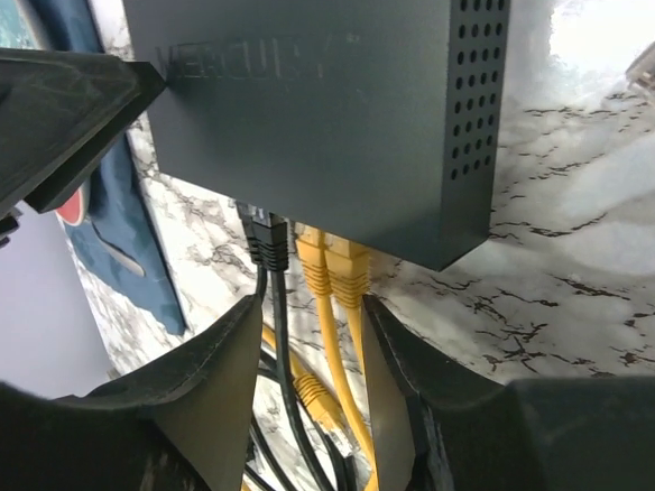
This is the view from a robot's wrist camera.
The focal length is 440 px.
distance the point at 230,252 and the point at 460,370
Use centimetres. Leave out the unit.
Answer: 18.1
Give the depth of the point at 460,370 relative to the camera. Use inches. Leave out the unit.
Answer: 3.2
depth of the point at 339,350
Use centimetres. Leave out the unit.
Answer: 18.2
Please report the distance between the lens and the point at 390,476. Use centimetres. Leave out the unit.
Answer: 7.7
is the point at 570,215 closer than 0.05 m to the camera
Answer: No.
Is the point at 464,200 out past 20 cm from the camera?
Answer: No.
